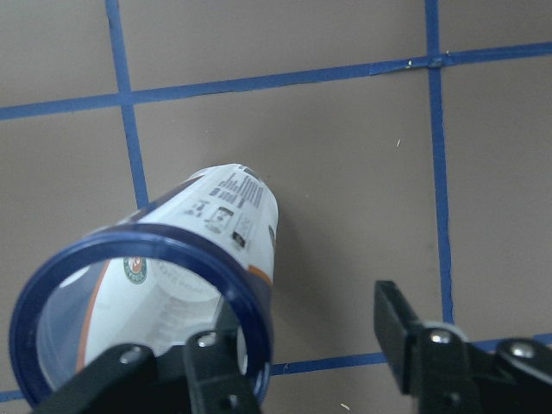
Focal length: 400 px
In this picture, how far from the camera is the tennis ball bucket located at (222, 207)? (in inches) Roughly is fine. 7 in or so.
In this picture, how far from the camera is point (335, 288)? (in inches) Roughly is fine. 13 in or so.
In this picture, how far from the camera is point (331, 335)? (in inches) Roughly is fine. 13 in or so.
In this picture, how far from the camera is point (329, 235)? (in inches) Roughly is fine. 13 in or so.
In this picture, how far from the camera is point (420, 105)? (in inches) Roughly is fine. 12 in or so.
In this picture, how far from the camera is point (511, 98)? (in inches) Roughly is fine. 12 in or so.
